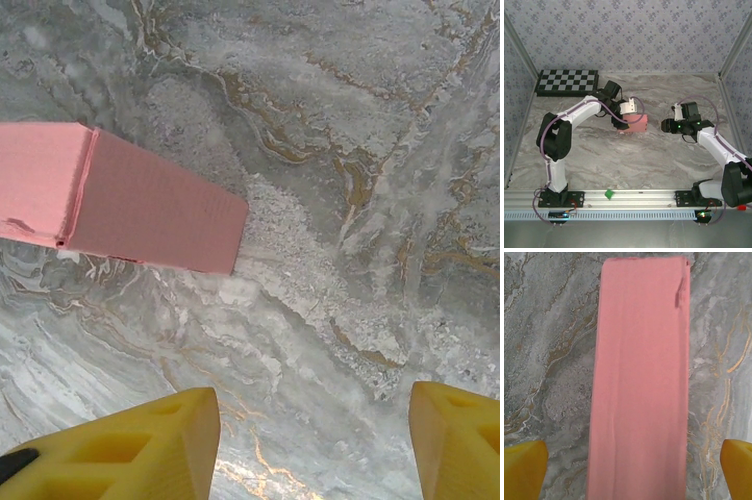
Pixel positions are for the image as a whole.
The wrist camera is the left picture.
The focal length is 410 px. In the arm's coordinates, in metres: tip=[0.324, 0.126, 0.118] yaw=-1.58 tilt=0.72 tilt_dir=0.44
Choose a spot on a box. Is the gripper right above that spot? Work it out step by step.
Box: at (131, 203)
Going straight down, the gripper lands at: (392, 367)
Gap right in the image: about -0.078 m
Gap up in the image: about 0.064 m
Image right, in the arm's axes = (cos(yaw), sin(yaw)) = (cos(-1.58), sin(-1.58)) = (-0.009, -1.000)
Image up, in the arm's axes = (-sin(yaw), cos(yaw)) = (1.000, -0.009)
Move = gap right * image right + gap up * image up = -0.078 * (-0.009, -1.000) + 0.064 * (1.000, -0.009) = (0.065, 0.077) m
New position = tip + move = (0.324, 0.126) + (0.065, 0.077) = (0.389, 0.203) m
Distance to move = sqrt(0.065^2 + 0.077^2) = 0.101 m
Lined up (within 0.02 m)? 0.101 >= 0.02, so no
